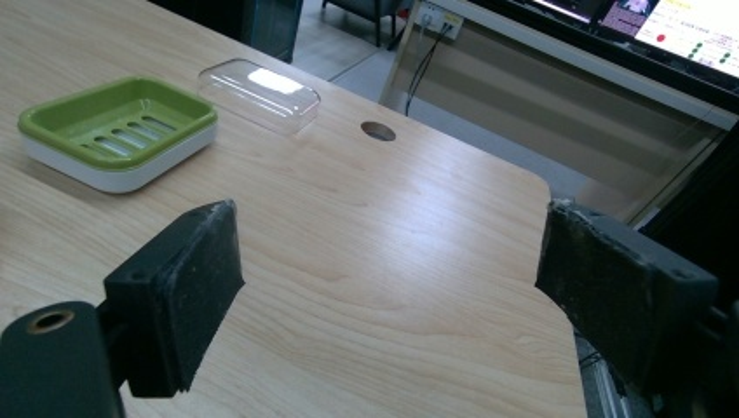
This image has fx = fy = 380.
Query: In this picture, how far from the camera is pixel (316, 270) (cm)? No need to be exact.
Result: 30 centimetres
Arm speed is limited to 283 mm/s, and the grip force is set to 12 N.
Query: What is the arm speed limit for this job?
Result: 283 mm/s
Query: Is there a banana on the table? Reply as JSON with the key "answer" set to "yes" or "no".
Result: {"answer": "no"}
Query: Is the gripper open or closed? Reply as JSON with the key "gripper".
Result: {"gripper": "open"}
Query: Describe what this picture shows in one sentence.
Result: A gripper with two dark jaws is held over a light wood-grain table that has a green and white soap dish and a clear plastic cover on it, with lit screens in the background.
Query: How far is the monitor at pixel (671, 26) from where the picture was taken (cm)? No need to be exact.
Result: 130 centimetres
